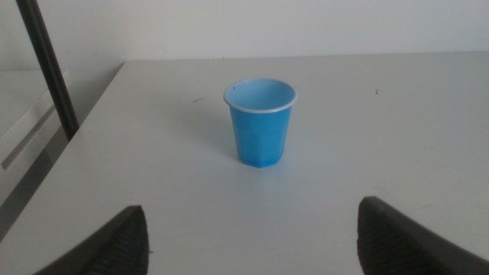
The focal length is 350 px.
From the lens, the cup is about 39cm away.
